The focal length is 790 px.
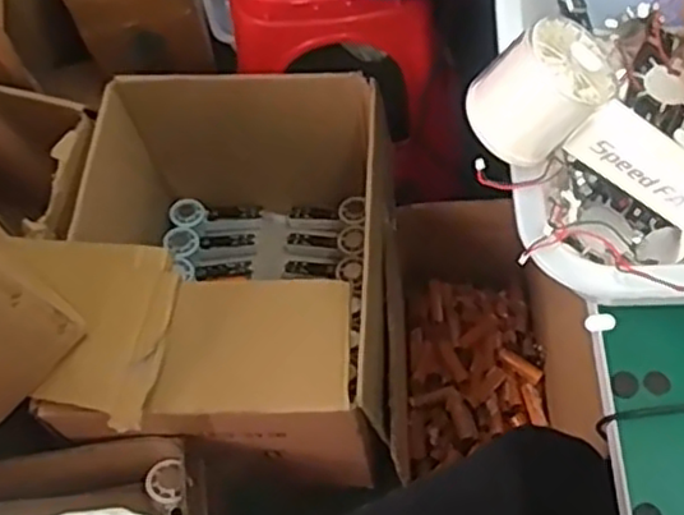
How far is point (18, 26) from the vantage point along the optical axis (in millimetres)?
1648

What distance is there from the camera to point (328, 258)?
1329 millimetres

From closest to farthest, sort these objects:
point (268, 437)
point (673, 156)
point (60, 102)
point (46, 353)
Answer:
point (673, 156) → point (46, 353) → point (268, 437) → point (60, 102)

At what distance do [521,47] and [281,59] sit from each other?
2.642ft

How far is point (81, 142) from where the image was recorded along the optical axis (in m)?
1.114

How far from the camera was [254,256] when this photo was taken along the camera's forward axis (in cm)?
136.5

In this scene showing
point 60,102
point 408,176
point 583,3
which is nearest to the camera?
point 583,3

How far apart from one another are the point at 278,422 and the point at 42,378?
0.264 m

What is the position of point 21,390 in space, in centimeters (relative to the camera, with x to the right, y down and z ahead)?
(-34.4, 14.3, 87.5)

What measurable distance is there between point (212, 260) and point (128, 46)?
434 millimetres

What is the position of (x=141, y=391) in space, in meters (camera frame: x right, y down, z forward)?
(-0.218, 0.146, 0.875)

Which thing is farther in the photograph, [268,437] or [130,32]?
[130,32]

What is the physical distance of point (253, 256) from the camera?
1365mm

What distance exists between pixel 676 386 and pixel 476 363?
2.386 ft

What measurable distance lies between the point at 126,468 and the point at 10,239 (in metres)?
0.316

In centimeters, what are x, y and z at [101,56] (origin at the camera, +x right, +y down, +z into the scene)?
(-43.0, -35.8, 147.8)

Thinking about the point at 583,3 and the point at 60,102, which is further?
the point at 60,102

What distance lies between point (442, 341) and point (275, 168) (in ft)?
1.319

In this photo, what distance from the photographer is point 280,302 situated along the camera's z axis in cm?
100.6

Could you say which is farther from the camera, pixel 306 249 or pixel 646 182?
pixel 306 249

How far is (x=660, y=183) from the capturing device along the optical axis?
0.423 m

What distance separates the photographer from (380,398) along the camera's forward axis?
0.954m

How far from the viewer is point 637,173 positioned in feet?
1.386
